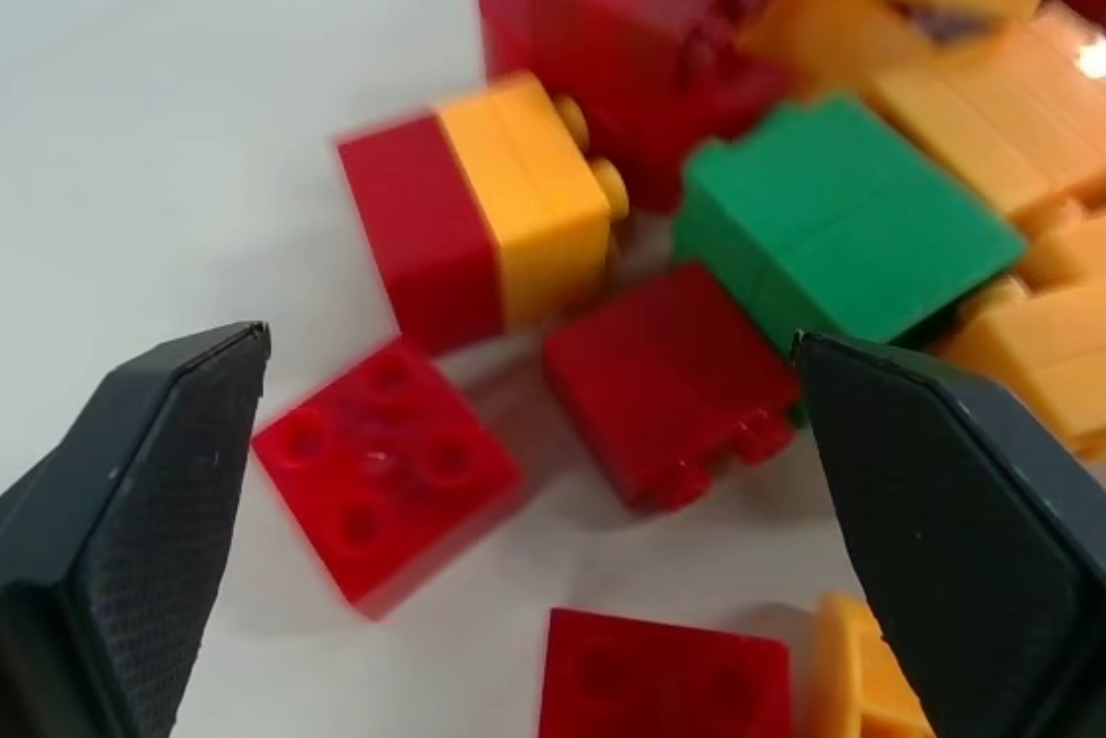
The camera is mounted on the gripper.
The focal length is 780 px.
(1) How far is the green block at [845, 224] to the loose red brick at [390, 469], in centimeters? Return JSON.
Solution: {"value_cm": 7.9}
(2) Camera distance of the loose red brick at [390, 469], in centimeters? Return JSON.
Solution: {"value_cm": 12.1}
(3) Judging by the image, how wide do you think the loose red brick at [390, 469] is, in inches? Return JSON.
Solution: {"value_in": 1.3}
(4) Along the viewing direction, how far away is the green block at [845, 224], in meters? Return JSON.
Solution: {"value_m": 0.119}
